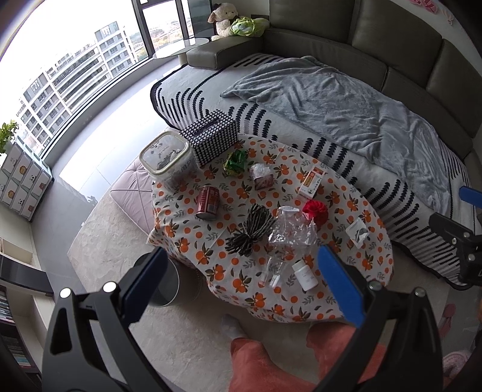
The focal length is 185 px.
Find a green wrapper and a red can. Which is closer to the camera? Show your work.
Green wrapper: pixel (234, 161), depth ≈ 61.1 cm
Red can: pixel (207, 202), depth ≈ 52.1 cm
Comparison: 52.1 < 61.1
Answer: red can
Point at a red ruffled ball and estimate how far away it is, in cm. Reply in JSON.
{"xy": [315, 212], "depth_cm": 47.1}
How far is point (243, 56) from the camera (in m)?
1.006
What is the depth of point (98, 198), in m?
1.140
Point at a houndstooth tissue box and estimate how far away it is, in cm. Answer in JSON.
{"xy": [213, 138], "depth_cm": 59.0}
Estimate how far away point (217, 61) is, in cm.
87.2
